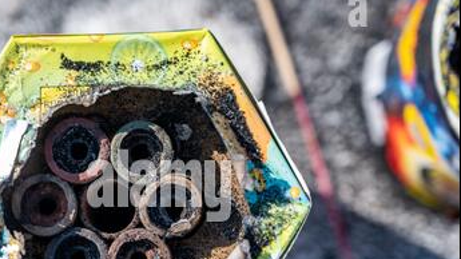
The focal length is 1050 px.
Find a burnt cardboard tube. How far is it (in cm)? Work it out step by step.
Location: (76, 150)
Endpoints: (70, 118), (83, 183)
Size in pixels = sqrt((83 - 70)**2 + (183 - 118)**2) = 66 px
True size ~ 2.2 cm
Distance from the camera = focal length * true size / size in pixels = 1050 * 2.2 / 66 = 35.0 cm
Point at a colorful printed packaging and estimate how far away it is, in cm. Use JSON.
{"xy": [6, 250], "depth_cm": 33.6}
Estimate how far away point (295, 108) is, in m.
0.442
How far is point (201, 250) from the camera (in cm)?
34.8
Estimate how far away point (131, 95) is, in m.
0.346
